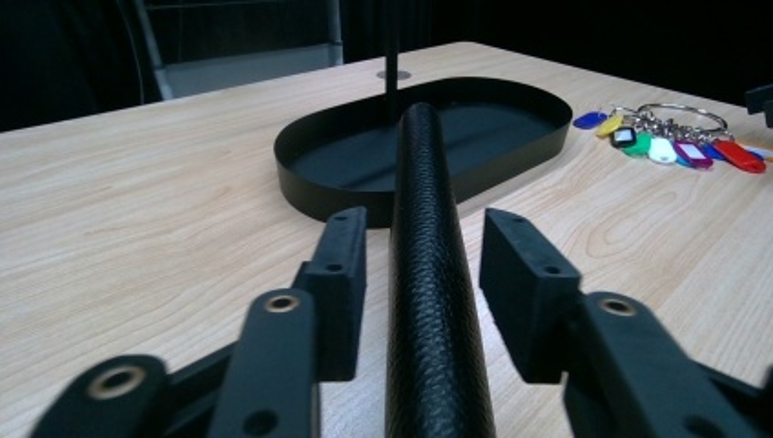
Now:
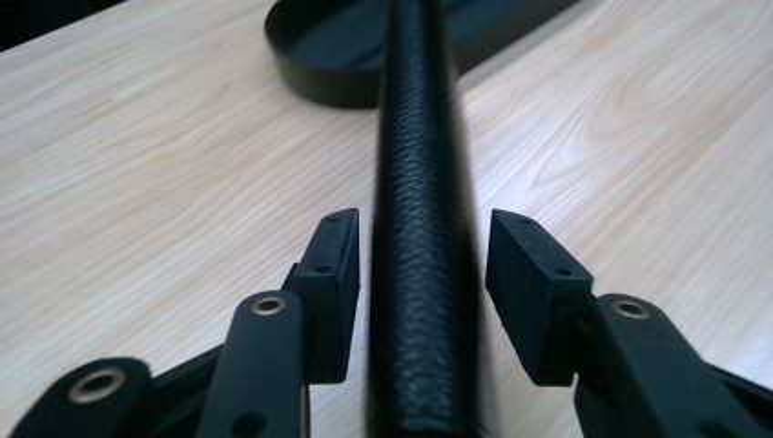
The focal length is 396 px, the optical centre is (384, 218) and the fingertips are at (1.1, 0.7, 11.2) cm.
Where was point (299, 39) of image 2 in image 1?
[301, 158]
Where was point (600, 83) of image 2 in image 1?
[569, 229]
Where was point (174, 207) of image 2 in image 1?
[152, 300]
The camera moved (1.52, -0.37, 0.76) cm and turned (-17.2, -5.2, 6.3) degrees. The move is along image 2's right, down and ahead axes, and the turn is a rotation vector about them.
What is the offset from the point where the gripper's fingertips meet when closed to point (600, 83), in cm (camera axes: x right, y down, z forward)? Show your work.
Same point in image 1: (569, 229)
Lens distortion: small
With the camera's turn undone = (569, 229) rotated by (17.2, 5.2, -6.3) degrees = (618, 80)
Parallax in x = 618 - 600 = 18 px
Pixels from centre = 618 - 384 = 234 px
Depth = (focal length * move right - pixels from centre * move ahead) / parallax = (396 * 1.52 - 234 * 0.76) / 18 = (601.92 - 177.84) / 18 = 424.08 / 18 = 23.6 cm
Right of the camera = (x - centre x) * depth / focal length = (600 - 384) * 23.6 / 396 = 12.9 cm
Down from the camera = (y - centre y) * depth / focal length = (83 - 218) * 23.6 / 396 = -8.0 cm
Offset = (right, down, depth) - fingertips = (12.9, -8.0, 23.6) - (1.1, 0.7, 11.2) = (11.8, -8.7, 12.4) cm
Between the fingers? no
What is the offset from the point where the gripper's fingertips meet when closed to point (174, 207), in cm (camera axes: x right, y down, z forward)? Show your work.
Same point in image 1: (152, 300)
Lens distortion: small
With the camera's turn undone = (152, 300) rotated by (17.2, 5.2, -6.3) degrees = (206, 200)
Parallax in x = 206 - 174 = 32 px
Pixels from centre = 206 - 384 = -178 px
Depth = (focal length * move right - pixels from centre * move ahead) / parallax = (396 * 1.52 - (-178) * 0.76) / 32 = (601.92 - (-135.28)) / 32 = 737.2 / 32 = 23.0 cm
Right of the camera = (x - centre x) * depth / focal length = (174 - 384) * 23.0 / 396 = -12.2 cm
Down from the camera = (y - centre y) * depth / focal length = (207 - 218) * 23.0 / 396 = -0.6 cm
Offset = (right, down, depth) - fingertips = (-12.2, -0.6, 23.0) - (1.1, 0.7, 11.2) = (-13.3, -1.3, 11.8) cm
Between the fingers? no
